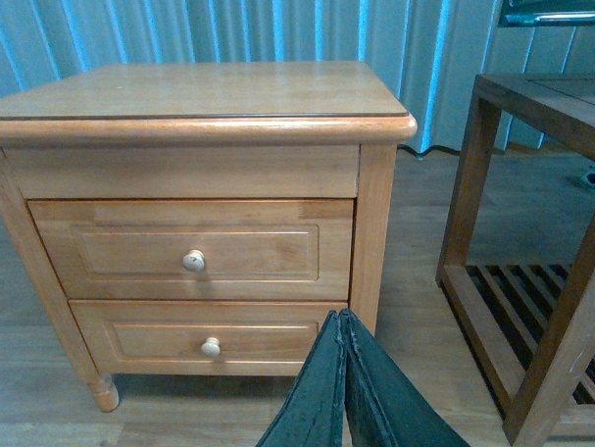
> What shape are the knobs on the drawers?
Round
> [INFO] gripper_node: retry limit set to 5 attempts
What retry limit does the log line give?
The log line gives a retry limit of 5 attempts.
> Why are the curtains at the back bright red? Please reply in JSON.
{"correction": "The curtains at the back are not red, they are blue."}
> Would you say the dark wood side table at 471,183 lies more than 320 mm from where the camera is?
Yes
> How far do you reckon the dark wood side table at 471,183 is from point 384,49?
About 878 mm
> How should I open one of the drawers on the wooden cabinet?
Grip its knob and pull gently
